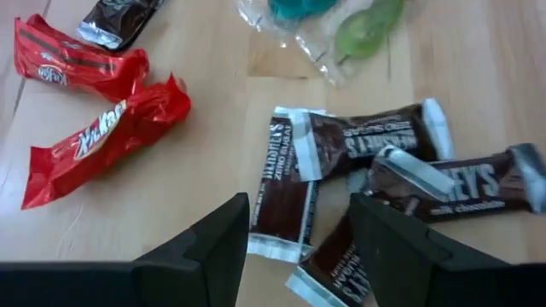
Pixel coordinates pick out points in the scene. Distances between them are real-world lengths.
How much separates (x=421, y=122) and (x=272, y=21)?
0.10 metres

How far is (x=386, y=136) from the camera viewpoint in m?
0.13

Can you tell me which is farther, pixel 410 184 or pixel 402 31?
pixel 402 31

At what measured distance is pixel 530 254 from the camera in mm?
122

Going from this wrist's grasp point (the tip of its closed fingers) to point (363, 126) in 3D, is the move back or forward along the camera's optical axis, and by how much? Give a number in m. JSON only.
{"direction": "forward", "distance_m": 0.021}

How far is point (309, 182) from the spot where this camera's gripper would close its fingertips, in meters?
0.02

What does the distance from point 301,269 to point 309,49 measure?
115 millimetres

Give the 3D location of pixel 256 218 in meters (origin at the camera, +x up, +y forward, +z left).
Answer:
(-0.028, 0.124, 0.009)

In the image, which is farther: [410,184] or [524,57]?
[524,57]

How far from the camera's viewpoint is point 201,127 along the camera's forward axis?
146mm

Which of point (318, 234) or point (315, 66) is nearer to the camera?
point (318, 234)

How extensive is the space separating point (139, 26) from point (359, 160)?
146 mm

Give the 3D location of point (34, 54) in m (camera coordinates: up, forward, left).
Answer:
(0.053, 0.141, 0.125)

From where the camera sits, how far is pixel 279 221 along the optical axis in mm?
122

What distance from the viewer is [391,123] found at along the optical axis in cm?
13.1

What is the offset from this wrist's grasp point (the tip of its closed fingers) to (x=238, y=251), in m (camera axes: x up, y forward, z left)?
(-0.011, -0.024, 0.022)

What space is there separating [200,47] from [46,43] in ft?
0.25

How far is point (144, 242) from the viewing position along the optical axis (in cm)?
13.2

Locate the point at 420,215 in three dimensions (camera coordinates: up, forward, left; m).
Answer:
(-0.025, 0.114, -0.060)

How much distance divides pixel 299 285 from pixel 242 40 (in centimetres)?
13.2

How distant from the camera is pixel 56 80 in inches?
5.53

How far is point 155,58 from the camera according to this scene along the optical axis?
159 mm

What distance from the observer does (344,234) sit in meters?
0.12

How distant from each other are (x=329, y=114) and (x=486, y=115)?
8.0 cm

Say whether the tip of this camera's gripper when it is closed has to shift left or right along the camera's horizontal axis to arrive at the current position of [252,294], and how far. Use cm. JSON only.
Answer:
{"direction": "left", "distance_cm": 2.0}
